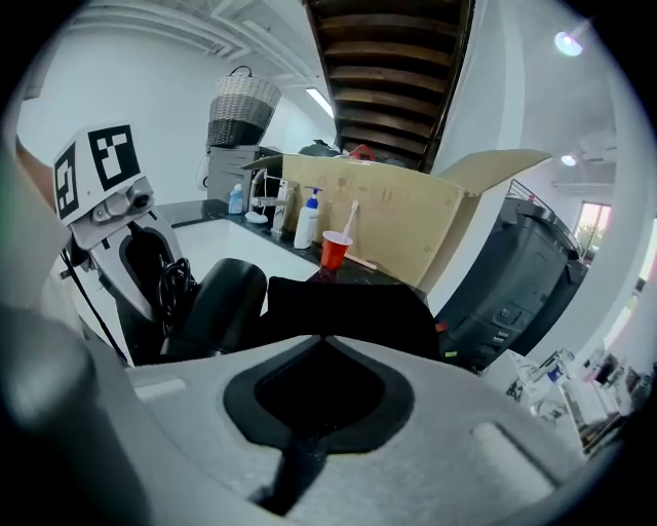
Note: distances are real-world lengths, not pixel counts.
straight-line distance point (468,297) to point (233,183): 131.8 cm
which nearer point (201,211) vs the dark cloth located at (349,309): The dark cloth located at (349,309)
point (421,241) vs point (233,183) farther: Point (233,183)
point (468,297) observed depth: 53.5 cm
